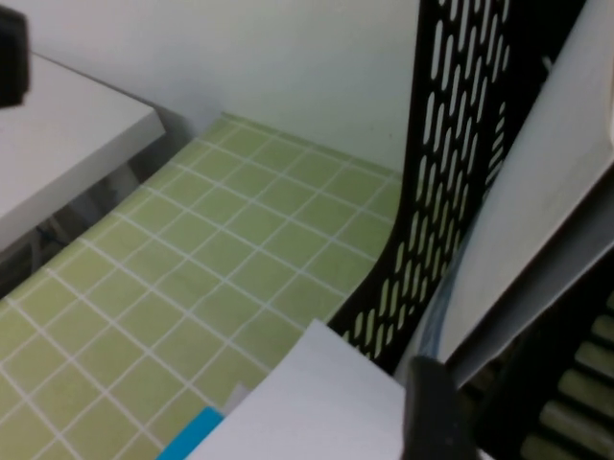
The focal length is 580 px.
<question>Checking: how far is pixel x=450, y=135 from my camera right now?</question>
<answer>It's 0.322 m away.</answer>
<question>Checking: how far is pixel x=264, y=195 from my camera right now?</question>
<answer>It's 0.529 m away.</answer>
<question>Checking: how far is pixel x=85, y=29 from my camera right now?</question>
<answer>It's 0.713 m away.</answer>
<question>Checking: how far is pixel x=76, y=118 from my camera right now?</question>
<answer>It's 0.666 m away.</answer>
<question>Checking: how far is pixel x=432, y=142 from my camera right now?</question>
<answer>It's 0.309 m away.</answer>
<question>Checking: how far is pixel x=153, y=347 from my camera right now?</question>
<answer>It's 0.429 m away.</answer>
